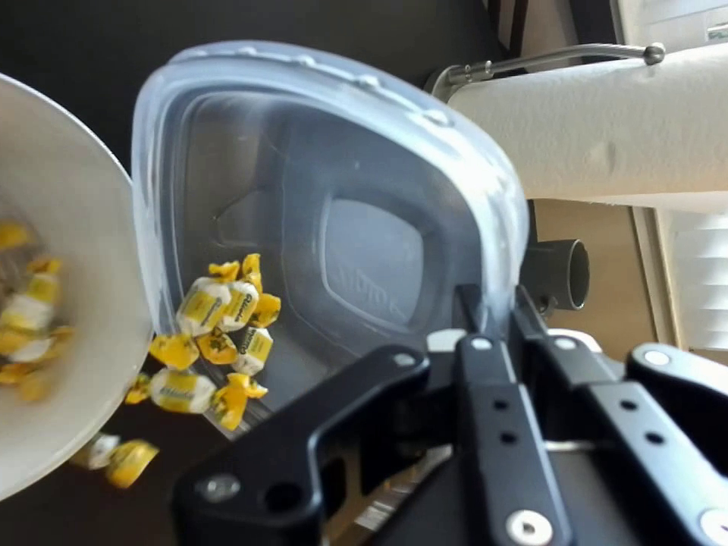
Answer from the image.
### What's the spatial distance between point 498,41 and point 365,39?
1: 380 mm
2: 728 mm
1: 380 mm

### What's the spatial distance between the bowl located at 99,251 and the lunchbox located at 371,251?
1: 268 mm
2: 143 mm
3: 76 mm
2: 143 mm

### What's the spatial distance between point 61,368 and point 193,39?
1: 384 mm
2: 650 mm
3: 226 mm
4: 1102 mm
3: 226 mm

